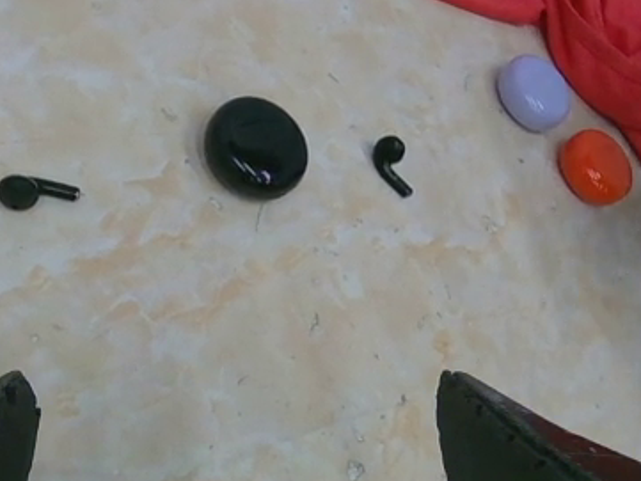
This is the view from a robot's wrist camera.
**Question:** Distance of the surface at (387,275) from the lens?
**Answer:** approximately 13.5 inches

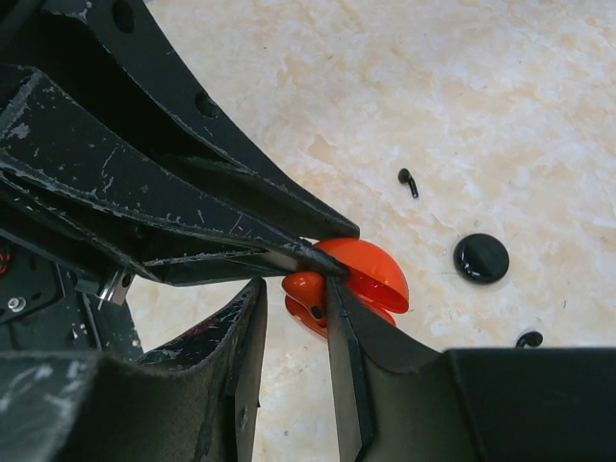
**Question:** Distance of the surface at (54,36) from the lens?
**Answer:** approximately 3.7 inches

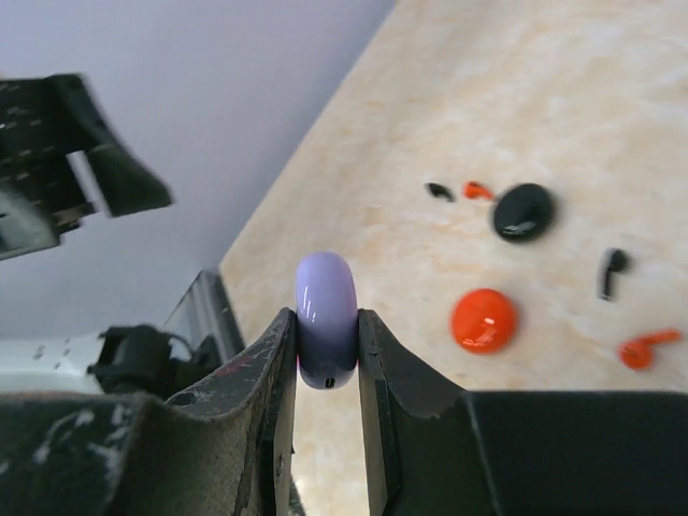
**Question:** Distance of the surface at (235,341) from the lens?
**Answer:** approximately 24.4 inches

